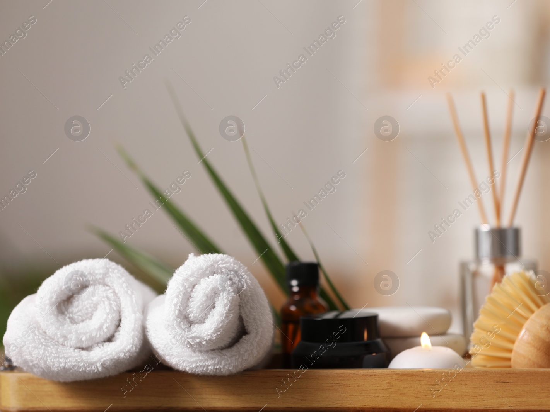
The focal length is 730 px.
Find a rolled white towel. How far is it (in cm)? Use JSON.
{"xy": [210, 317], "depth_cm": 44.3}
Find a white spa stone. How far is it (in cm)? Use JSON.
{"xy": [411, 321], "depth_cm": 54.4}
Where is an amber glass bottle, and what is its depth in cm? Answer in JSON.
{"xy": [299, 304], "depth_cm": 57.8}
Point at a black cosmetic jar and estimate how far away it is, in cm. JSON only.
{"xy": [340, 341], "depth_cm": 48.5}
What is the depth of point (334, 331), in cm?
48.6
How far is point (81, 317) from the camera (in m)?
0.460
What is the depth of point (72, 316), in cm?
46.0
